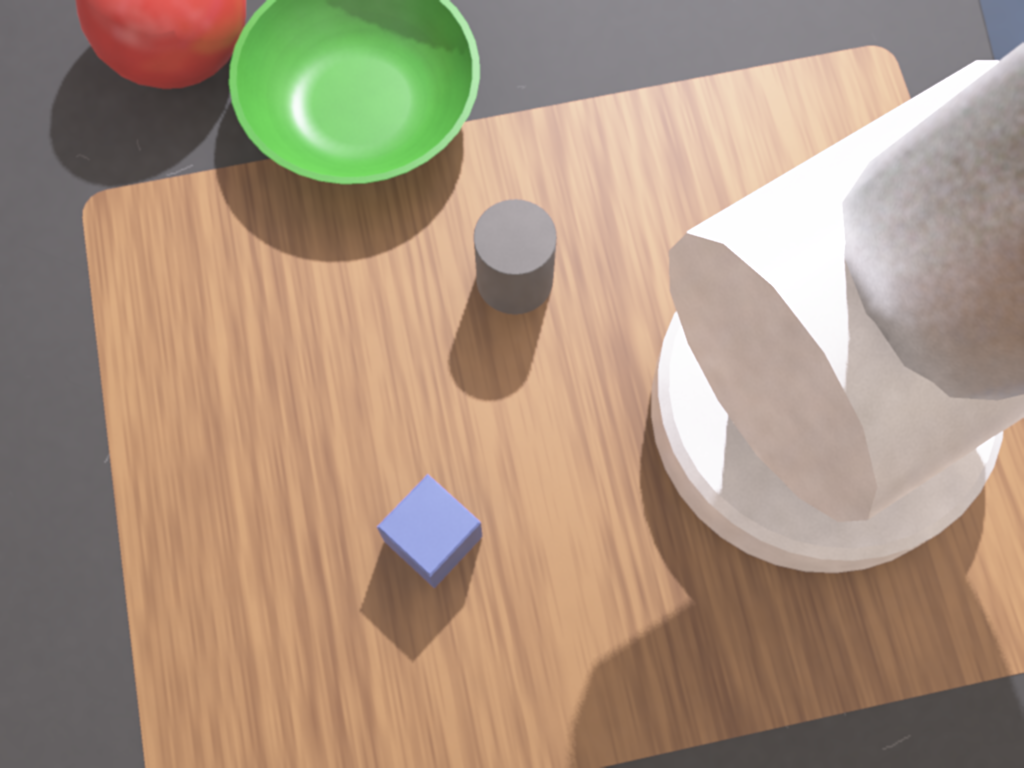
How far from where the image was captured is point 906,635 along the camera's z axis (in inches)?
19.28

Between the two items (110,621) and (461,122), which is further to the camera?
(461,122)

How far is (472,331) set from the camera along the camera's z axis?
0.53 m

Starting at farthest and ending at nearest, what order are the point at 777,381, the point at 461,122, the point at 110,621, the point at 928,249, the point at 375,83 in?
the point at 375,83 > the point at 461,122 > the point at 110,621 > the point at 777,381 > the point at 928,249

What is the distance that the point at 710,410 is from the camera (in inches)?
19.00

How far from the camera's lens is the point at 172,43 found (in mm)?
520

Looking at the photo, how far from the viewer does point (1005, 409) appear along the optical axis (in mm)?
362

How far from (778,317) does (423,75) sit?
0.28 m

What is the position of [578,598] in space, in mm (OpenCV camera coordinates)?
(27, 86, 495)

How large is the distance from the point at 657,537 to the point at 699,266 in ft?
0.51

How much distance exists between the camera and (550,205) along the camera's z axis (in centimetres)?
55.0

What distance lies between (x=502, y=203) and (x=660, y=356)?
90mm

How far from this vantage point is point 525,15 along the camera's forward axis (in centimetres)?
58.2

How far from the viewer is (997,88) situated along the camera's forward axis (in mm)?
266

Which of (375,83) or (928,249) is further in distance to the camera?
(375,83)

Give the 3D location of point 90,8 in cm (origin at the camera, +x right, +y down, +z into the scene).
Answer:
(-17.8, -15.8, 51.9)

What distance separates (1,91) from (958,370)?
0.45 m

